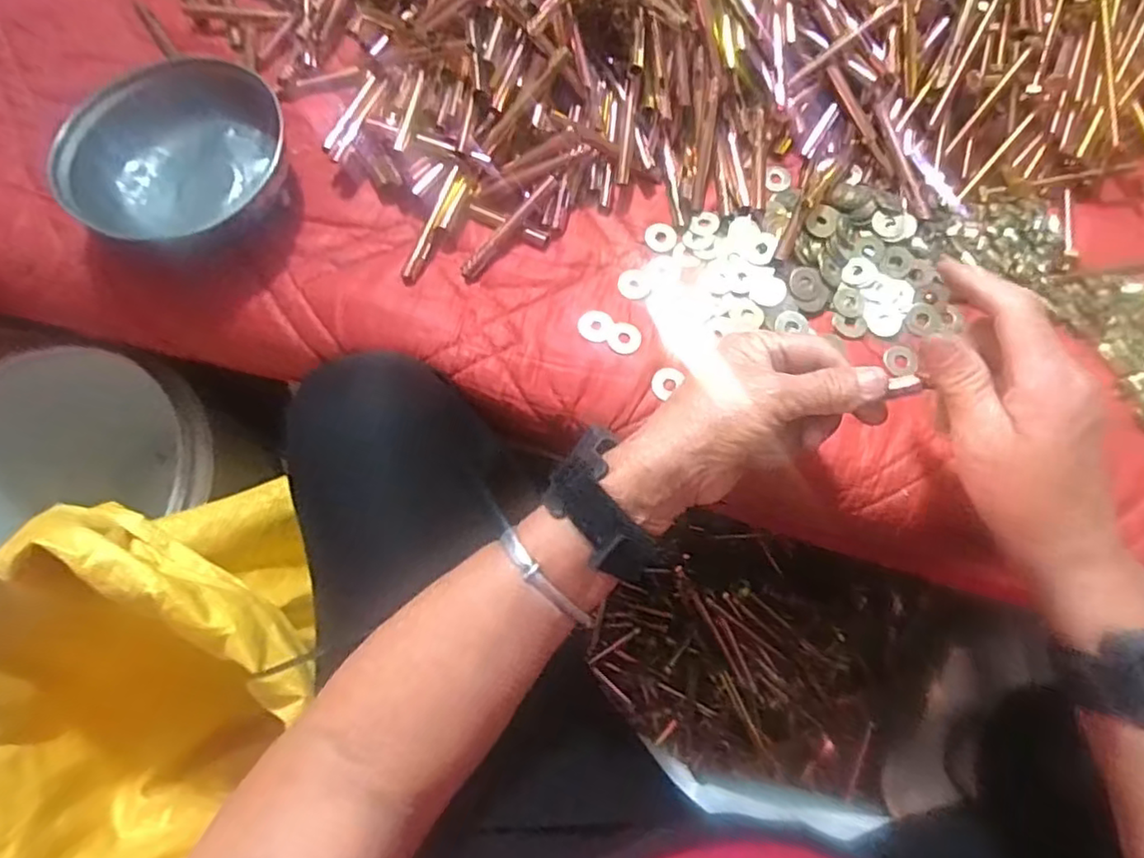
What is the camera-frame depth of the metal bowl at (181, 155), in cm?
43.5
